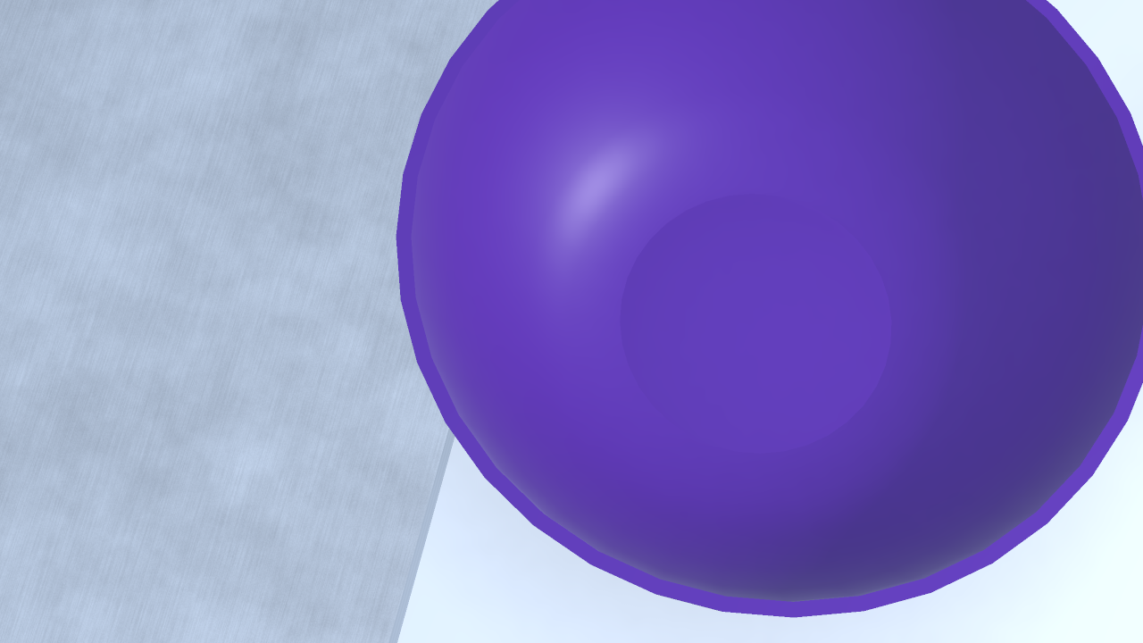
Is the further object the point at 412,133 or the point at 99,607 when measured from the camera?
the point at 412,133

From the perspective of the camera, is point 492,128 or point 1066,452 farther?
point 492,128

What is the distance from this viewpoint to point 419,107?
147.2 cm

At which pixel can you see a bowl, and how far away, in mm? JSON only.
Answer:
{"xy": [778, 285], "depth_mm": 498}

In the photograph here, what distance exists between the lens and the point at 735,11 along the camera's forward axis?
489 millimetres

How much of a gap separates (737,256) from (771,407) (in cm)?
3.6

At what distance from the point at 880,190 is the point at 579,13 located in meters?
0.08

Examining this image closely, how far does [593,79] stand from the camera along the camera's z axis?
48.8 cm

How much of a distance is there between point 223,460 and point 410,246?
3.226ft

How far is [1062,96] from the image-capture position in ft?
1.52

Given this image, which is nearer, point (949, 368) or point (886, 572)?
point (886, 572)

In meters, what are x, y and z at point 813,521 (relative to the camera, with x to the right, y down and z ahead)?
(0.051, 0.042, 0.474)

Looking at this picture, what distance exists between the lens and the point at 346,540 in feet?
4.54

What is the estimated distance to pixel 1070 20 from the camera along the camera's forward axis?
20.57 inches

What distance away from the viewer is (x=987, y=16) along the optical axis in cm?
46.9

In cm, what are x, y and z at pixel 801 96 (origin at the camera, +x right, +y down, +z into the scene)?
(5.2, -5.0, 50.1)

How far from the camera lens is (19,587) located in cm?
137.5

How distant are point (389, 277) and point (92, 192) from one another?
0.668 feet
